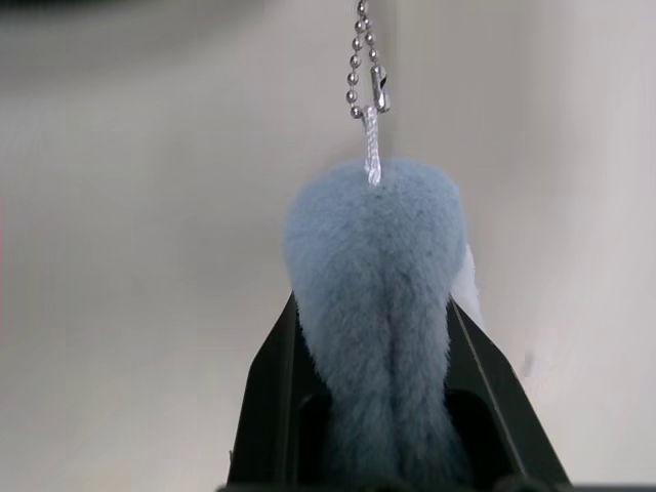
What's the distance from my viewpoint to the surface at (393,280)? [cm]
6.5 centimetres

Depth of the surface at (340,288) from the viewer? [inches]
2.6 inches

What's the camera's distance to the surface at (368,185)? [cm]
7.5 centimetres

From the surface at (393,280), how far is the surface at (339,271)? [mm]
9 millimetres

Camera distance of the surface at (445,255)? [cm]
7.3 centimetres

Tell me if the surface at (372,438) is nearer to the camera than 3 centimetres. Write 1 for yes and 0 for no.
0

